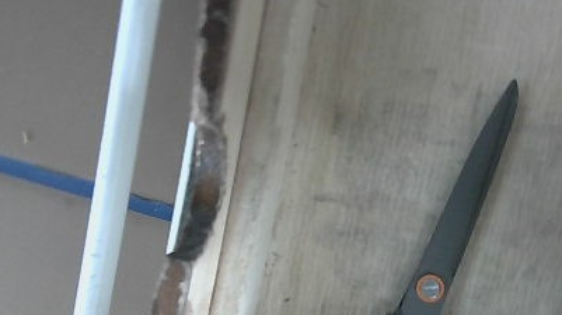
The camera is 367 millimetres above the work surface.
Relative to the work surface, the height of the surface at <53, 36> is 0 millimetres.
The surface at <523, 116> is 124 millimetres above the work surface.
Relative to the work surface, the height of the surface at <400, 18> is 120 millimetres.
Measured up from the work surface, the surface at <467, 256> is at 124 millimetres.
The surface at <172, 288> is 185 millimetres above the work surface.
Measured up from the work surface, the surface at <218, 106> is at 183 millimetres.
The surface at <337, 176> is 120 millimetres above the work surface.
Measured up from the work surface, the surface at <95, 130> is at 0 millimetres.
